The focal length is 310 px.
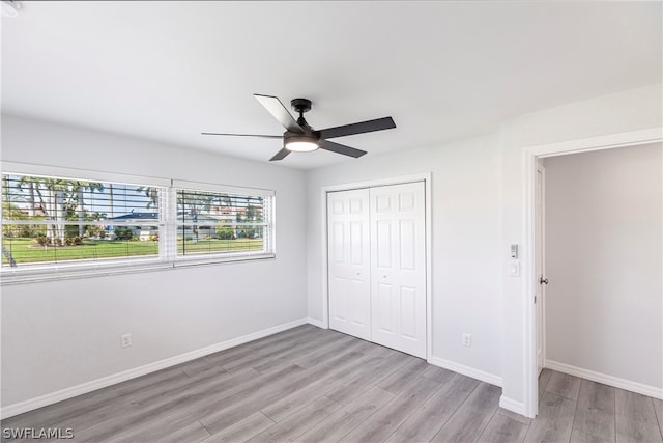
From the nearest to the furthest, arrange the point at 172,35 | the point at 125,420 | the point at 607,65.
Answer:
1. the point at 172,35
2. the point at 607,65
3. the point at 125,420

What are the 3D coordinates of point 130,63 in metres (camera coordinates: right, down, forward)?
(-1.10, -0.86, 1.71)

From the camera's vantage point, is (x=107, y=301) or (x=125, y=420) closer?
(x=125, y=420)

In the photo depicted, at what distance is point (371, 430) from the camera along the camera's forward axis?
7.55ft

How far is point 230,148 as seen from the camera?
3.49 meters

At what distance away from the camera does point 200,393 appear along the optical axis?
278 centimetres

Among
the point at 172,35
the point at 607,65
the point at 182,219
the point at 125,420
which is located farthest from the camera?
the point at 182,219

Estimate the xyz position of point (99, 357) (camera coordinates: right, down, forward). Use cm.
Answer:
(-212, 124, 285)

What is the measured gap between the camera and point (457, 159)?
3.20 m

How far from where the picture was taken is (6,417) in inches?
95.0

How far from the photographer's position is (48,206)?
2.69 metres

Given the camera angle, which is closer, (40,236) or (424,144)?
(40,236)

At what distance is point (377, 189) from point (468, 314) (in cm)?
174

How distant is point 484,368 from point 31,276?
4.10m

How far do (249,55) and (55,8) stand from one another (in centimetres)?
79

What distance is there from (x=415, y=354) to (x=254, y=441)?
2.03 m

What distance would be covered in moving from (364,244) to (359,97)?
7.42ft

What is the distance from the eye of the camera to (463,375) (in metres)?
3.14

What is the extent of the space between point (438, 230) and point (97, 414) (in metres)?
3.44

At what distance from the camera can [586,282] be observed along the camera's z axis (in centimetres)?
306

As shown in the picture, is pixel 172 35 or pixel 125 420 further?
pixel 125 420

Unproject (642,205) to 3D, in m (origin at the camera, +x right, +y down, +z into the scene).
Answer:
(2.78, -0.14, 2.78)

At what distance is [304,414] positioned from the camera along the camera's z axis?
249 cm
